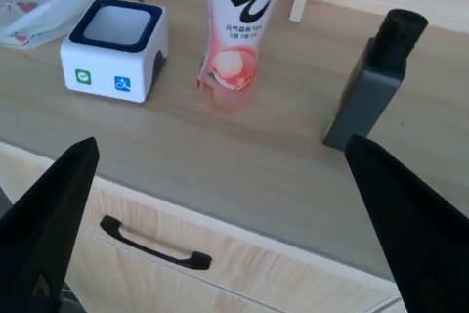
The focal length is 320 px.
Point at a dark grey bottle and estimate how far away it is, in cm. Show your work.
Location: (374, 79)
Edges: (340, 150), (409, 11)
Apparent span = sqrt((409 - 340)**2 + (150 - 11)**2) = 155 px
Actual span ~ 13.8 cm
Distance from the camera = focal length * actual span / apparent span = 320 * 13.8 / 155 = 28.5 cm
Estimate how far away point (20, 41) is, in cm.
41.8
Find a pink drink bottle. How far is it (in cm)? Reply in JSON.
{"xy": [238, 37], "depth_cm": 29.5}
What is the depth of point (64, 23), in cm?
43.6
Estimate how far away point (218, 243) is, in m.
0.31
